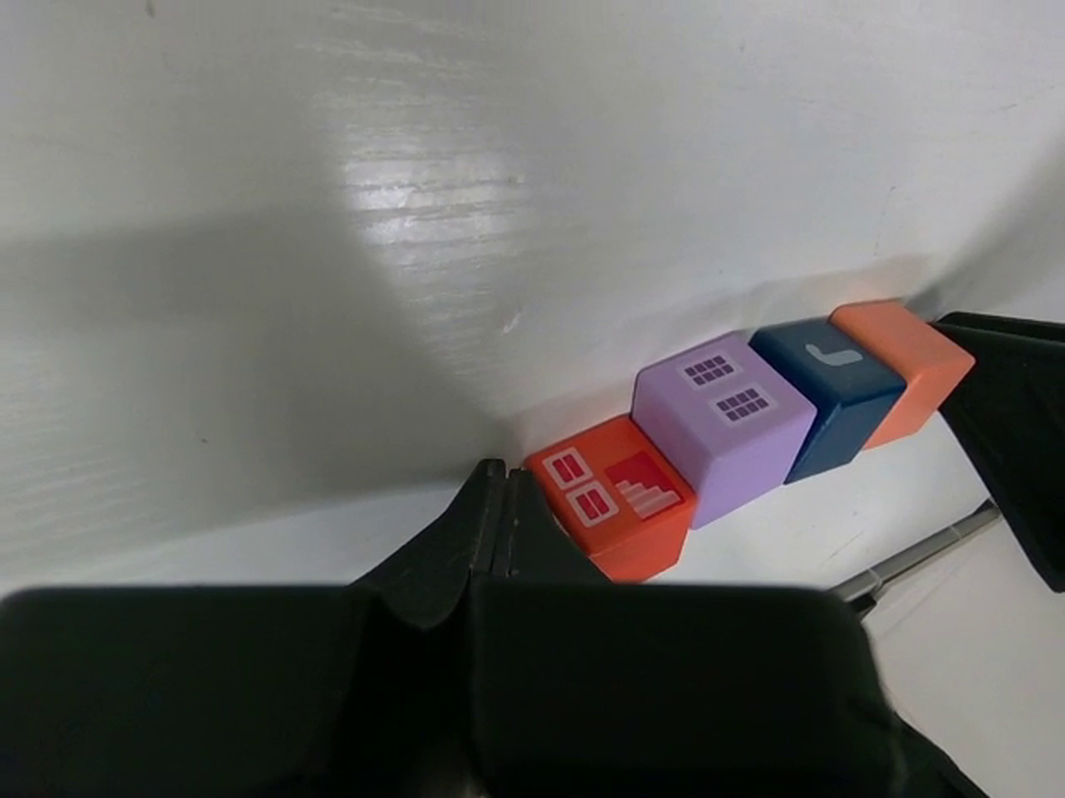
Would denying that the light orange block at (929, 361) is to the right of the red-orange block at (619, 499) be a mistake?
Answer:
yes
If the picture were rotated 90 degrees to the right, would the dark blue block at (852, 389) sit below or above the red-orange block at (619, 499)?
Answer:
below
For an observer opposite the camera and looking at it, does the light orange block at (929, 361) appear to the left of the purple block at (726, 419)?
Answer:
yes
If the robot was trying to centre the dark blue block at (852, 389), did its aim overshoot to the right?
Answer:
no
